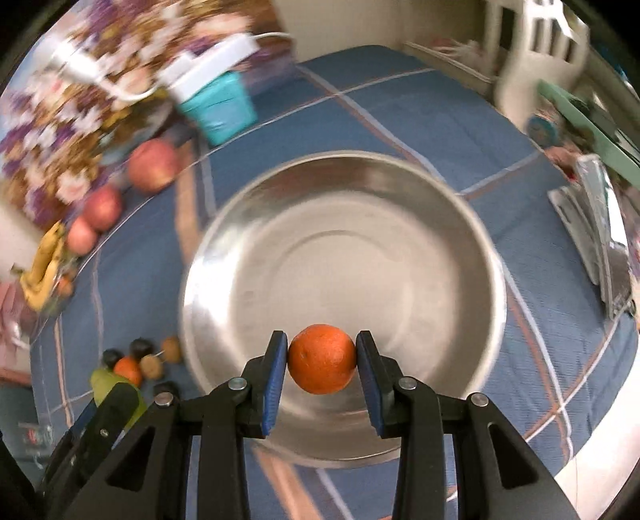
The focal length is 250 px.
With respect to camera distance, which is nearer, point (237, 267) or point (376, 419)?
point (376, 419)

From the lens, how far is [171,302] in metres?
0.21

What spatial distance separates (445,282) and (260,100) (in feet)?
1.14

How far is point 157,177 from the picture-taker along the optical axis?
24.3 centimetres

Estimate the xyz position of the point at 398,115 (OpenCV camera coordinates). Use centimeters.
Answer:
(9.0, -18.3, 22.8)

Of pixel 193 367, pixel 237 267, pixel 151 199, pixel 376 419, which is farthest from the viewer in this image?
pixel 151 199

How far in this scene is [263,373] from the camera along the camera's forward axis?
3.25 inches

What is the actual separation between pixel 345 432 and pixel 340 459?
0.02 metres

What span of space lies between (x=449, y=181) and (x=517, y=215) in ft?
0.24

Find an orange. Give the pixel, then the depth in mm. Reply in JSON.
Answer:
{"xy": [322, 359], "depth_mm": 103}

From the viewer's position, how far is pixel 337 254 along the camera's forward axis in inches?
7.52

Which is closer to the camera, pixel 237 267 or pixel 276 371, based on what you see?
pixel 276 371

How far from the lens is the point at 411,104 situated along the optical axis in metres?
0.23

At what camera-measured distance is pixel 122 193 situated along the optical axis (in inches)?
12.07

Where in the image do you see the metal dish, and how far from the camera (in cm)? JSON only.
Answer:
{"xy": [224, 248], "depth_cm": 19.5}

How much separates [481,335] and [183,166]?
1.227 ft

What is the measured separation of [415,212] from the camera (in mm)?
177

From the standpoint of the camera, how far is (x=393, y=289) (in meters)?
0.17

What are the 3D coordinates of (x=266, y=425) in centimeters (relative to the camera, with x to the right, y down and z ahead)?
(-1.6, 4.6, 6.4)
